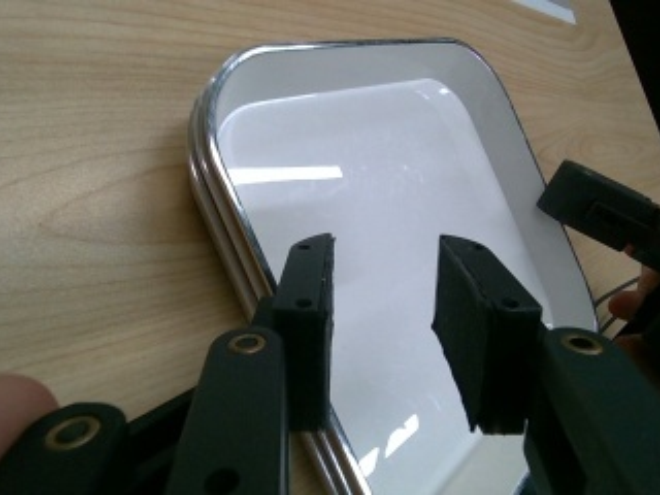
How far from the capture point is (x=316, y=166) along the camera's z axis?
15.5 centimetres

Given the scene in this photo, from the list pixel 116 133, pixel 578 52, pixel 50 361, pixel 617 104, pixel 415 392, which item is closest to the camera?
pixel 50 361

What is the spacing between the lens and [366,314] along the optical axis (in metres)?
0.15

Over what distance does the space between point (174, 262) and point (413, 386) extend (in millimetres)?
90

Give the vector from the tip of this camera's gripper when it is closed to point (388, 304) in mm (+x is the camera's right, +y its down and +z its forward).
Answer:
(7, 13, 47)

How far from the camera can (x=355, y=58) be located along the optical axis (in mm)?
156

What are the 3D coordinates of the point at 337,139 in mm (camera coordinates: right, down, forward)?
(3, -40, 164)

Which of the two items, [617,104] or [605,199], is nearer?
[605,199]

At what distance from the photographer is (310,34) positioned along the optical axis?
0.592ft

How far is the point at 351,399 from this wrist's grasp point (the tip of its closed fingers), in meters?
0.04

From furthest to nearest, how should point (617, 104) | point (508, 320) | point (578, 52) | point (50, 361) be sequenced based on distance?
point (617, 104), point (578, 52), point (50, 361), point (508, 320)

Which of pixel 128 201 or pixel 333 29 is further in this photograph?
pixel 333 29

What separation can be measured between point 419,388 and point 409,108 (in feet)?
0.38

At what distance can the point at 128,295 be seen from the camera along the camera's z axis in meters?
0.11

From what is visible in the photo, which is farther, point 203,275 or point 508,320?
point 203,275

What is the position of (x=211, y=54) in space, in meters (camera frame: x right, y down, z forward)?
(-0.039, -0.063, 0.148)

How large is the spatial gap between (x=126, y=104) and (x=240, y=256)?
0.199 ft

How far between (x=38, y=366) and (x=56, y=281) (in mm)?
19

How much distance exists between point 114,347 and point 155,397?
16 millimetres

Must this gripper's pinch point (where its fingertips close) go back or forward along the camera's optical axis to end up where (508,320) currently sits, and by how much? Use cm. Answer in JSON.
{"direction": "back", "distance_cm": 4.5}

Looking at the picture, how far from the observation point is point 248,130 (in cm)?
13.9

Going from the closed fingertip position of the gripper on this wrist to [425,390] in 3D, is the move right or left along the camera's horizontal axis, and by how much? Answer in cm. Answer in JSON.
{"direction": "right", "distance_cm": 2.1}

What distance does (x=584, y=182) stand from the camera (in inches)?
7.29

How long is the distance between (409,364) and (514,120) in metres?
0.12

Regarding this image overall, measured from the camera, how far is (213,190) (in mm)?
101

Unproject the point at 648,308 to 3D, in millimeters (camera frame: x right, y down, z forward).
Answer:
(152, 29, 206)

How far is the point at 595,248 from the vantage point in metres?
0.31
